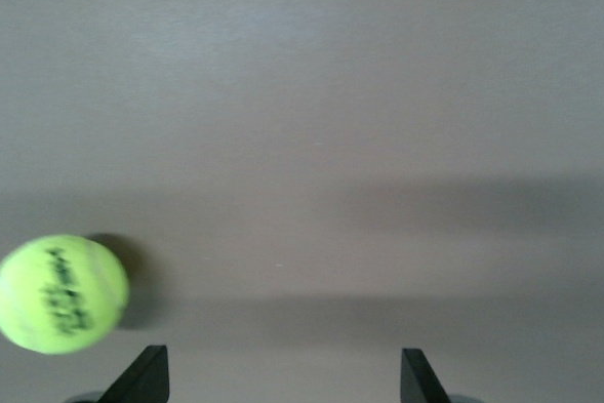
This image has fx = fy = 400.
Along the approach direction, how far is the tennis ball past the fingertips?
3.2 cm
How far left/right must the TCP travel to sit in line with the tennis ball?
Left by 11.3 cm
